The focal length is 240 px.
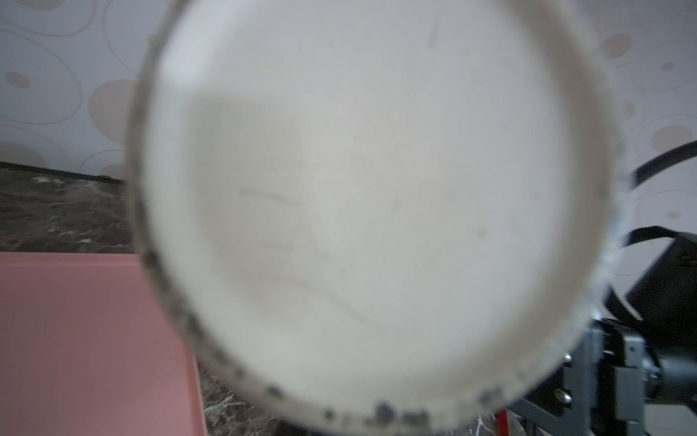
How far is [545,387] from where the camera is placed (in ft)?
0.51

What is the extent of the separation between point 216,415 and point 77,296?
0.634ft

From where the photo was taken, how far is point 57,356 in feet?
0.74

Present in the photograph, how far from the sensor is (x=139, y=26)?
1.059ft

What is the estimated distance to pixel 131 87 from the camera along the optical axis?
0.36m

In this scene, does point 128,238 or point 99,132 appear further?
point 99,132

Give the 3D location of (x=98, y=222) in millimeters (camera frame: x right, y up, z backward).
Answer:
(-339, -5, -333)

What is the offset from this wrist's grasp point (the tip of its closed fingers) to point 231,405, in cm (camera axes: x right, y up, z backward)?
(-13.1, -15.1, -18.6)

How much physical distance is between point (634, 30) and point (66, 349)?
1085 mm

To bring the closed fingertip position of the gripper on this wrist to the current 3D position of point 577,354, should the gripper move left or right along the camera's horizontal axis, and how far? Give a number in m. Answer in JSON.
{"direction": "right", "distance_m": 0.141}

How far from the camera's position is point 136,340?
0.876 ft

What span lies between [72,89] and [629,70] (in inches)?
42.59

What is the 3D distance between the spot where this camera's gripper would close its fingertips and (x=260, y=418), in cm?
27.8

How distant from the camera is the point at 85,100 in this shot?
0.34 meters

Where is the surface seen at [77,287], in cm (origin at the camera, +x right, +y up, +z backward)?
(-29.6, -7.2, -26.8)

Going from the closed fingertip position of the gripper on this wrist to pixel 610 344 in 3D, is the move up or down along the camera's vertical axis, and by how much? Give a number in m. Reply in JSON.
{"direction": "down", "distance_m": 0.020}

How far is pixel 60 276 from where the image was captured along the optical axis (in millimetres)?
265

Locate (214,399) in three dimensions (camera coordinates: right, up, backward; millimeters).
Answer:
(-148, -192, -275)

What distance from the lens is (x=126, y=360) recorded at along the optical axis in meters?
0.25

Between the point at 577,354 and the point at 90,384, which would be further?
the point at 90,384

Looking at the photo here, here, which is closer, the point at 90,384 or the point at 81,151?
the point at 90,384

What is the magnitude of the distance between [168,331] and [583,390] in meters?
0.38

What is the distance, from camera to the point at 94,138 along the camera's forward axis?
0.37m

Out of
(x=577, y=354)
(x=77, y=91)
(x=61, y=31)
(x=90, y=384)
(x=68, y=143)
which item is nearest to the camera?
(x=577, y=354)

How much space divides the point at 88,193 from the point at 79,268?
0.13 metres

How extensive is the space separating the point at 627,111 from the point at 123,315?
40.30 inches

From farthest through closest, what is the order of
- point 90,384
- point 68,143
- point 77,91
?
point 68,143, point 77,91, point 90,384
